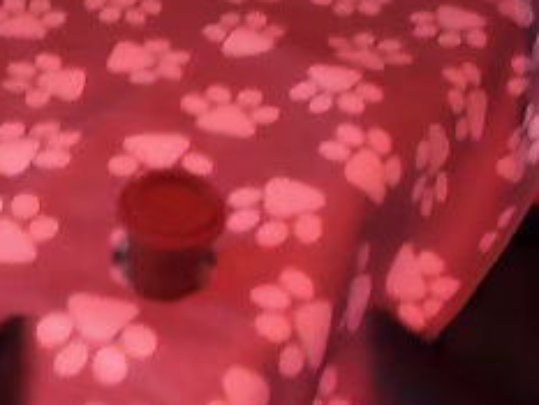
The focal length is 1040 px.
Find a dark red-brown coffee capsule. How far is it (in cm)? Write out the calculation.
Location: (172, 214)
Edge pixels: (171, 170), (171, 299)
Size in pixels = 299 − 170 = 129 px
Real size ≈ 3.7 cm
Depth = focal length × real size ÷ size in pixels = 1040 × 3.7 ÷ 129 = 29.8 cm
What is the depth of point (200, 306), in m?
0.30
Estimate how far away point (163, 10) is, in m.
0.43
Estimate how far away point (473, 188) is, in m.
0.40
